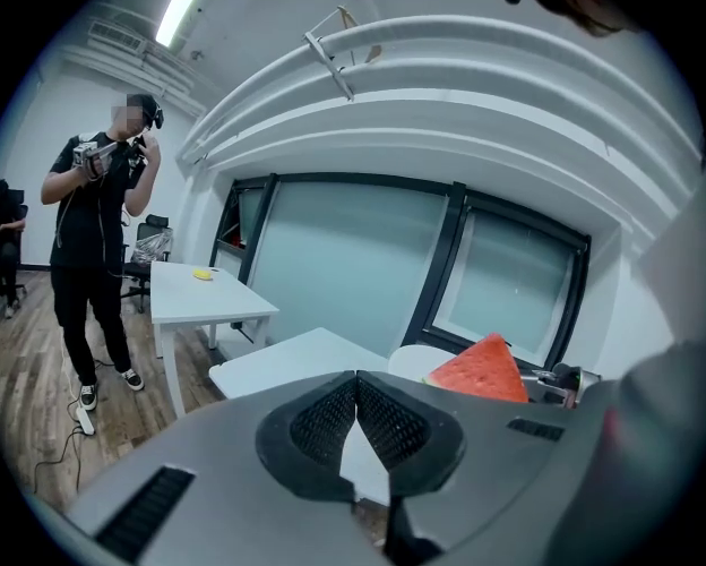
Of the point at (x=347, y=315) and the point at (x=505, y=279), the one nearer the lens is the point at (x=505, y=279).
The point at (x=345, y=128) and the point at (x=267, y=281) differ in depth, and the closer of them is the point at (x=345, y=128).
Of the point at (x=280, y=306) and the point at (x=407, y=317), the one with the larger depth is the point at (x=280, y=306).
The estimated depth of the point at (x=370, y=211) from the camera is 1104 millimeters.
